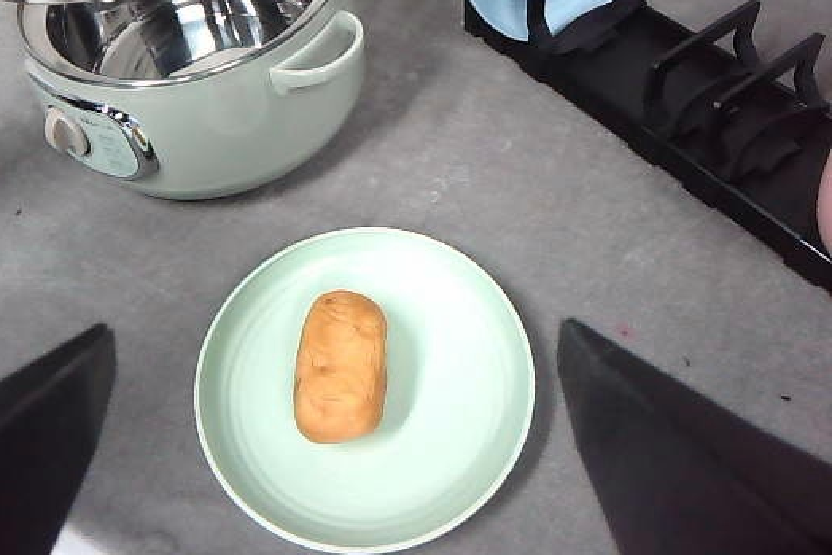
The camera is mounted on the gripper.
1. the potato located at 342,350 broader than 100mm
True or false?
False.
